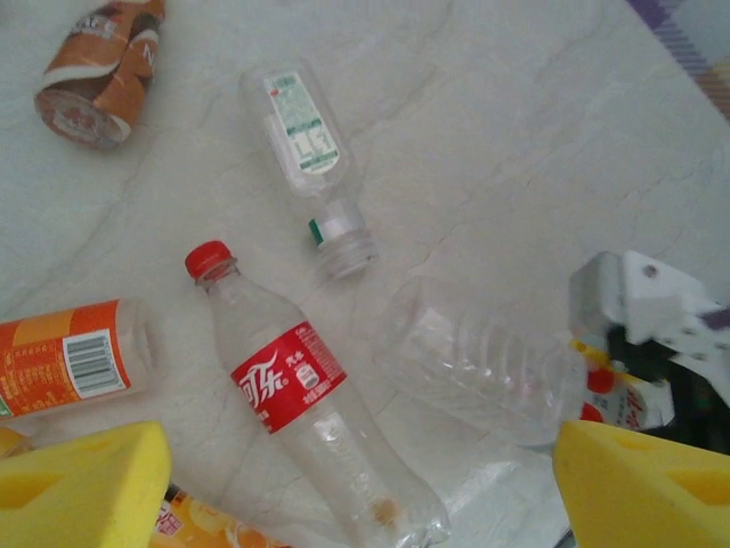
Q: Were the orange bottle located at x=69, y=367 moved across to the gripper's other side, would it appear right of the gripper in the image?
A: yes
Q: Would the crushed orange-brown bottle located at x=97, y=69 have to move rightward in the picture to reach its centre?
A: yes
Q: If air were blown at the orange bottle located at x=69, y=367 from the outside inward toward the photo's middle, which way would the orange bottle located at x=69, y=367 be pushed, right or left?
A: right
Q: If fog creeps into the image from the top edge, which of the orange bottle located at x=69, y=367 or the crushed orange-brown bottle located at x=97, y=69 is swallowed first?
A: the crushed orange-brown bottle
